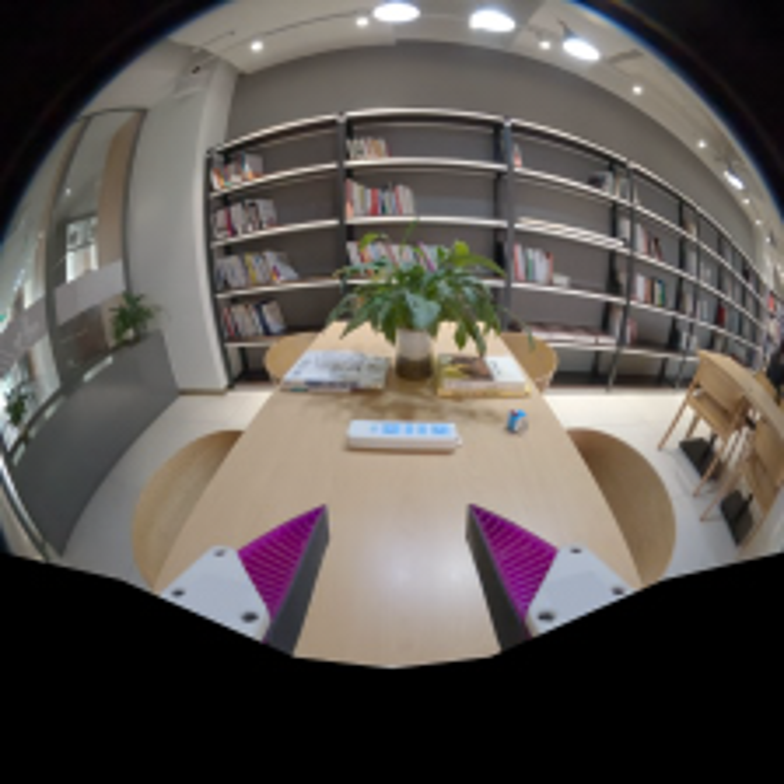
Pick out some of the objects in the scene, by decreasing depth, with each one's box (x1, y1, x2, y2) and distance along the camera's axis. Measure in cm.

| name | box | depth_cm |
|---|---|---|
| stacked book | [220, 301, 287, 340] | 216.1 |
| stacked book | [214, 252, 298, 290] | 196.1 |
| stacked book | [514, 245, 553, 287] | 187.2 |
| stacked book | [214, 200, 276, 242] | 175.1 |
| stacked book | [346, 178, 416, 217] | 172.8 |
| stacked book | [210, 154, 262, 189] | 159.3 |
| stacked book | [346, 136, 388, 161] | 154.4 |
| wooden chair | [500, 332, 560, 392] | 110.8 |
| wooden chair | [266, 332, 318, 382] | 106.6 |
| green potted plant | [329, 231, 504, 382] | 57.8 |
| white power strip | [346, 420, 462, 452] | 53.0 |
| wooden chair | [133, 430, 242, 584] | 46.2 |
| wooden table | [154, 374, 640, 665] | 32.0 |

